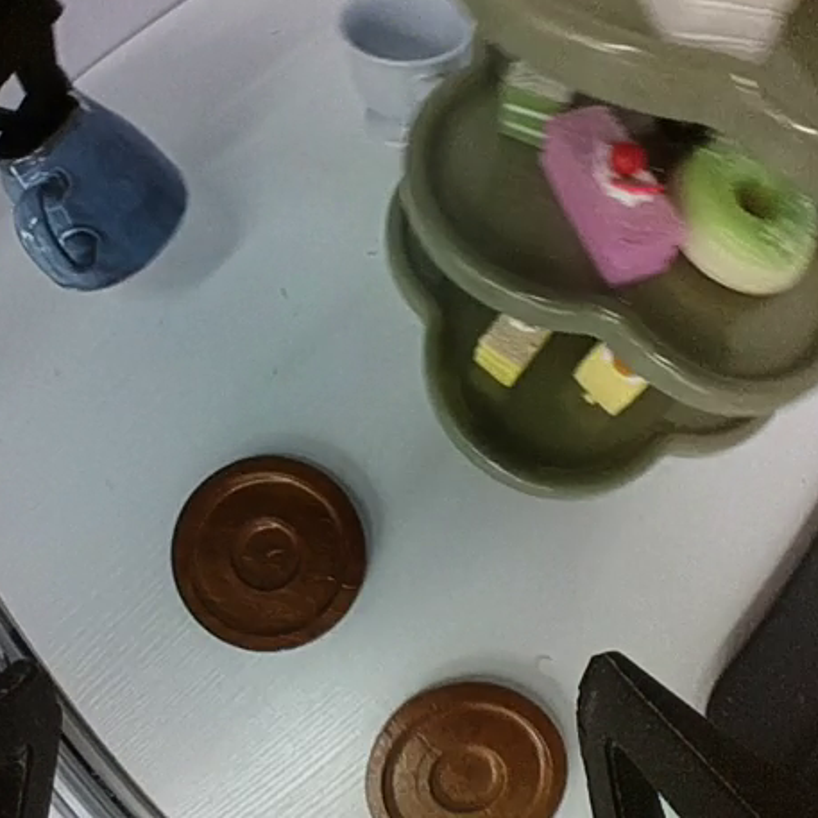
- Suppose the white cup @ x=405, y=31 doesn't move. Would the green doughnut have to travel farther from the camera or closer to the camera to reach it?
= farther
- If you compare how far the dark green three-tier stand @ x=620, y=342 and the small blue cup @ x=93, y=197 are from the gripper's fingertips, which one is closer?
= dark green three-tier stand
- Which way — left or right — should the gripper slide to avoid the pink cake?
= left
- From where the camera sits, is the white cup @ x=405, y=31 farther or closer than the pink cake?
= farther
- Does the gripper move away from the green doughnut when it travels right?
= No.
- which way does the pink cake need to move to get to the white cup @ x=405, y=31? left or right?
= left
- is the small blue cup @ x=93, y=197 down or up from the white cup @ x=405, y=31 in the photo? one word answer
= down
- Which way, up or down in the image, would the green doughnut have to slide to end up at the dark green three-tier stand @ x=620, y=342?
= down
